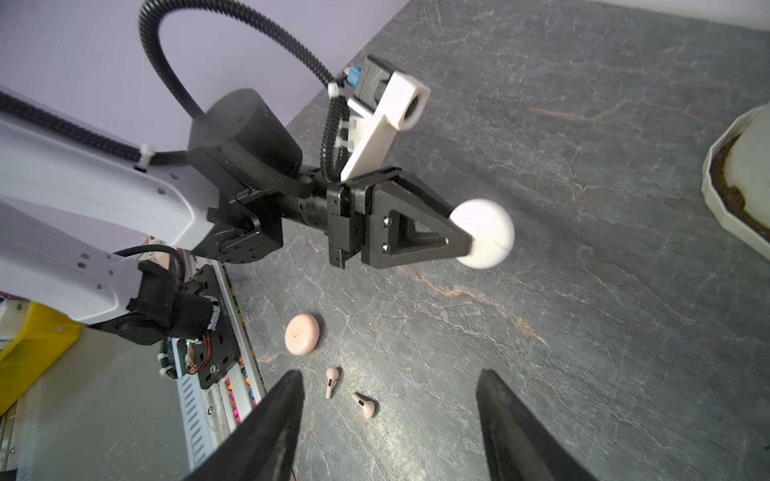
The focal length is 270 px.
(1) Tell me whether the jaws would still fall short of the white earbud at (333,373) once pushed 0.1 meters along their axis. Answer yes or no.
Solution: Yes
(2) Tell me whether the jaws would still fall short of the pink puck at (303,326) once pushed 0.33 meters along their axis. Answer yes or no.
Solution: No
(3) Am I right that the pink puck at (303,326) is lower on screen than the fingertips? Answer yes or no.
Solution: No
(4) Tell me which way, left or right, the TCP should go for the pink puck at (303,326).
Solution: left
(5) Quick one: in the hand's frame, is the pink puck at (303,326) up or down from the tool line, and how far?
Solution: Down 0.173 meters
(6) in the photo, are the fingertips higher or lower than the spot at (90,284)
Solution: Lower
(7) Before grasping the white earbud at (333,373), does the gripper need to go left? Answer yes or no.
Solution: Yes
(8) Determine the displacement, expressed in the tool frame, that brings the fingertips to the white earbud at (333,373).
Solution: Left 0.067 meters, down 0.199 meters, forward 0.159 meters
